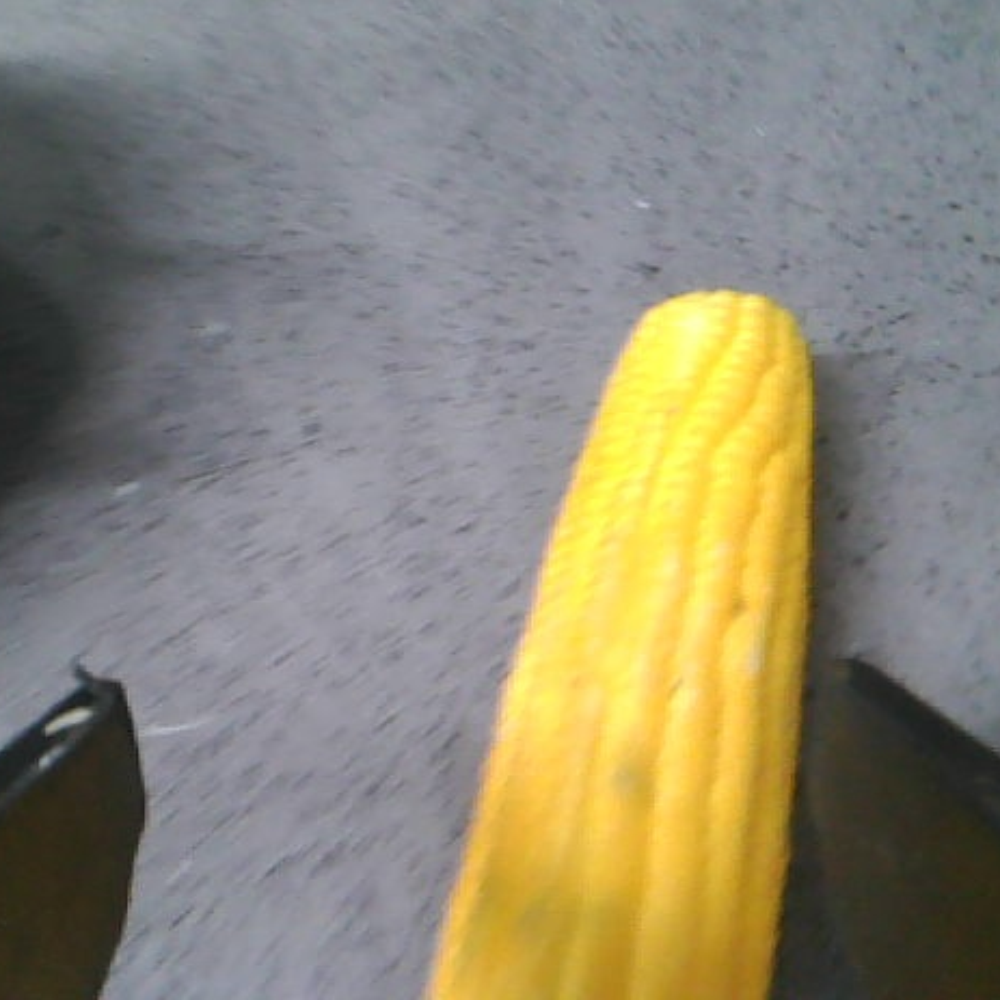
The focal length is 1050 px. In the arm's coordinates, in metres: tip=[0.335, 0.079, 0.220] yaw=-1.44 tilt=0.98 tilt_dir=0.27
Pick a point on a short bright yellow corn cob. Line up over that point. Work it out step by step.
Short bright yellow corn cob: at (651, 677)
Where the gripper would land: (542, 868)
Error right in the picture ≈ 0.020 m
Error up in the picture ≈ 0.029 m
Picture right, in the arm's axes = (cos(yaw), sin(yaw)) = (cos(-1.44), sin(-1.44)) = (0.130, -0.991)
Picture up, in the arm's axes = (-sin(yaw), cos(yaw)) = (0.991, 0.130)
Move = error right · picture right + error up · picture up = 0.020 · (0.130, -0.991) + 0.029 · (0.991, 0.130) = (0.031, -0.016) m
Goal = tip + move = (0.335, 0.079) + (0.031, -0.016) = (0.366, 0.063) m
Length of the move = √(0.031² + (-0.016)²) = 0.035 m
Lined up before the move (within 0.02 m)? 0.035 ≥ 0.02, so no
